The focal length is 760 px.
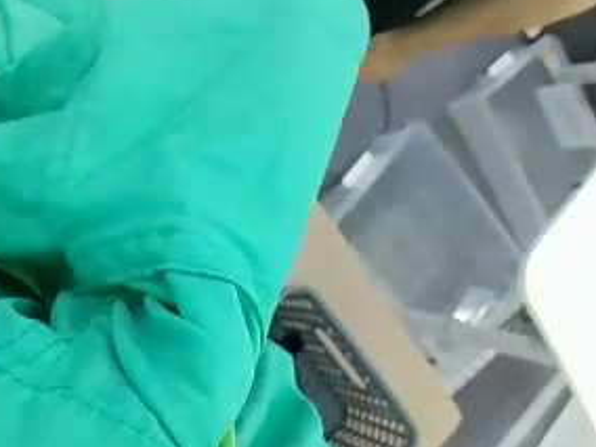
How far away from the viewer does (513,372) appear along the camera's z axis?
2.179 metres

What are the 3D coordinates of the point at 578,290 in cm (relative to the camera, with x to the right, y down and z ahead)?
(39.3, 8.6, 102.2)

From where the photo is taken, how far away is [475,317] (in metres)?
1.959

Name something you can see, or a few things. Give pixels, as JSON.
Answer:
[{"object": "sea-green garment", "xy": [82, 202]}]

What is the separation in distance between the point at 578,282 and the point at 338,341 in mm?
472

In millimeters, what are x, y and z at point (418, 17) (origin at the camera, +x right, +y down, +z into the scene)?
(142, -239, 863)

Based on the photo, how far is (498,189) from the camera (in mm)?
2060

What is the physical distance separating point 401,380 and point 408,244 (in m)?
1.062

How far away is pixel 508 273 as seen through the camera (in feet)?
6.529

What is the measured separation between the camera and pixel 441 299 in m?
1.968

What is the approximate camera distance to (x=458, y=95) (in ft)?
6.771

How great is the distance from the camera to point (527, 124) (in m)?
2.106

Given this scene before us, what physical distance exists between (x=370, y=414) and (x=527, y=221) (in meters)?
1.373

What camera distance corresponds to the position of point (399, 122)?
6.468ft
